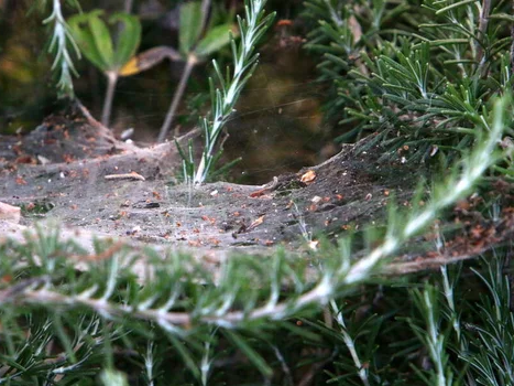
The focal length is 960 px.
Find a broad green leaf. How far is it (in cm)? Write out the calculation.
Position in the image: (101, 40)
Opposite edges: (94, 11), (111, 70)
Size in the image = √((111 - 94)² + (70 - 11)²) = 61 px
True size ≈ 3.5 cm
Depth = focal length × true size / size in the image = 960 × 3.5 / 61 = 55.1 cm
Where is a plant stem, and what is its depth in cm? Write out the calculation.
Position in the image: (177, 96)
Opposite edges: (160, 141), (193, 54)
Size in the image = √((193 - 160)² + (141 - 54)²) = 93 px
True size ≈ 5.5 cm
Depth = focal length × true size / size in the image = 960 × 5.5 / 93 = 56.8 cm
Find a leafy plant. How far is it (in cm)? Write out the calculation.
Position in the image: (107, 47)
Opposite edges: (100, 10), (109, 122)
Size in the image = √((109 - 100)² + (122 - 10)²) = 112 px
True size ≈ 6.6 cm
Depth = focal length × true size / size in the image = 960 × 6.6 / 112 = 56.6 cm
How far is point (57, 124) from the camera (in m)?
0.573
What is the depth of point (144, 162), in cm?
52.5
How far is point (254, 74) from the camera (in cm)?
52.7
